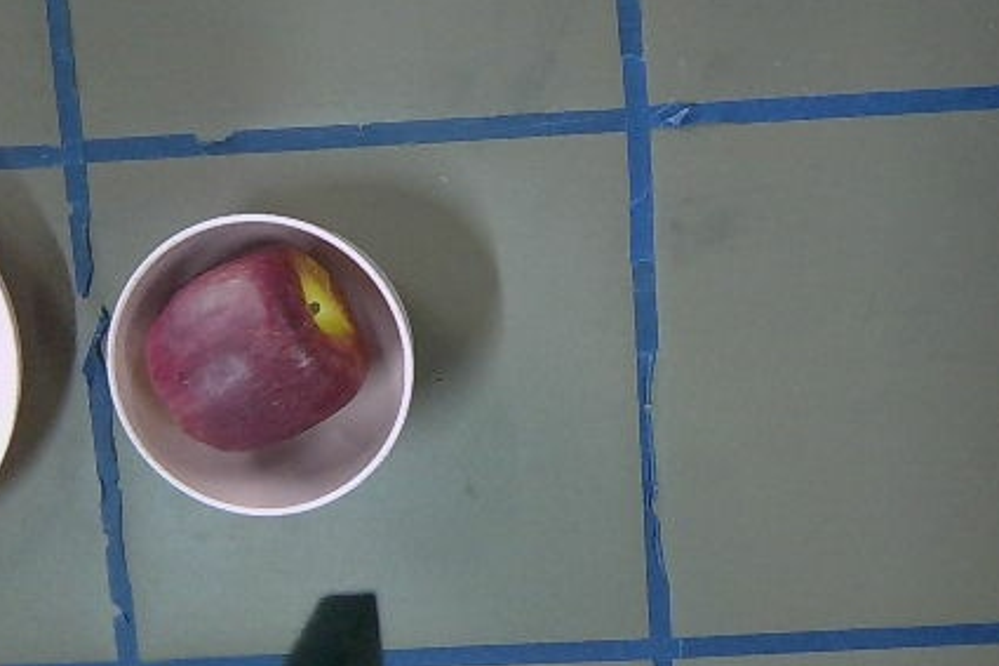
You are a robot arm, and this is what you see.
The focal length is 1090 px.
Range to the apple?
41 cm
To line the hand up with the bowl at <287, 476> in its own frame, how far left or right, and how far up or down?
left 15 cm and down 7 cm
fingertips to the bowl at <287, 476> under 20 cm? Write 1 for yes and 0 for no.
0
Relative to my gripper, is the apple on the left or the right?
left
